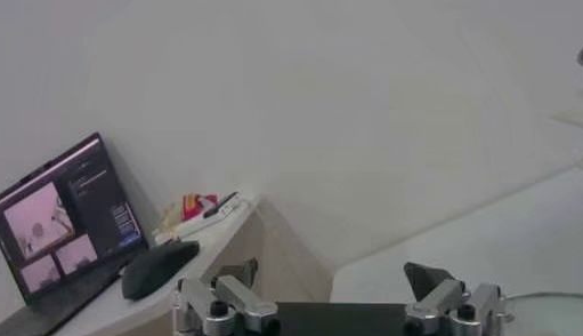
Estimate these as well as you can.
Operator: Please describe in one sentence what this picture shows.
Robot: The picture shows a tilted view from a gripper with two metallic fingers at the bottom edge, facing a plain pale wall, with a lit screen, a dark mouse-like object and a few small items on a white surface at the left.
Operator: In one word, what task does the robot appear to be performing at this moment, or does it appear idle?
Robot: Idle
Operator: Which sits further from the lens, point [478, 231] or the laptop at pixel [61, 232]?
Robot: the laptop at pixel [61, 232]
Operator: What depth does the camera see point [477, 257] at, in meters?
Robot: roughly 0.514 meters
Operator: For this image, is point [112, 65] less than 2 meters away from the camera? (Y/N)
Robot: Y
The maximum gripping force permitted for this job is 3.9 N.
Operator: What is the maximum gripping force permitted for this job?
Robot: The maximum permitted gripping force is 3.9 N.
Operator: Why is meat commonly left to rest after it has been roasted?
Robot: Meat is rested after roasting so that it retains more of its juices when it is carved.
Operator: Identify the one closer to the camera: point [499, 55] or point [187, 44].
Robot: point [499, 55]
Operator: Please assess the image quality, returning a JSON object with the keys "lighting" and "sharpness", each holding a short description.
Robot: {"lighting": "dim and even", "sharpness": "slightly soft"}
